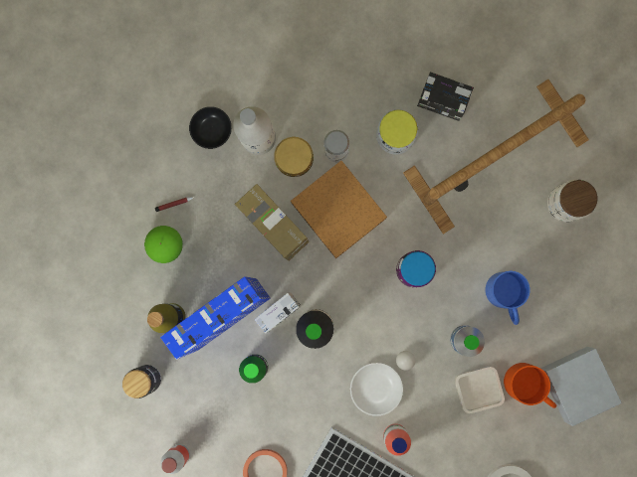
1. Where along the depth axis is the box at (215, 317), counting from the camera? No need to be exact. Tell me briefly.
That's 2.1 metres.
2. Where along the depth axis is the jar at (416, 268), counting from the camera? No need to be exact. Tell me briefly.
That's 2.3 metres.
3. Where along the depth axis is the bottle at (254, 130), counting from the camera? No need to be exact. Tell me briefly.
That's 2.2 metres.
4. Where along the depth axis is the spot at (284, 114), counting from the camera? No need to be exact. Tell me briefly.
That's 2.4 metres.
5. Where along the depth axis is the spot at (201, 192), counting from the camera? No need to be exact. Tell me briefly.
That's 2.4 metres.
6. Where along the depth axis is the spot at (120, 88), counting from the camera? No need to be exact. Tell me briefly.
That's 2.4 metres.
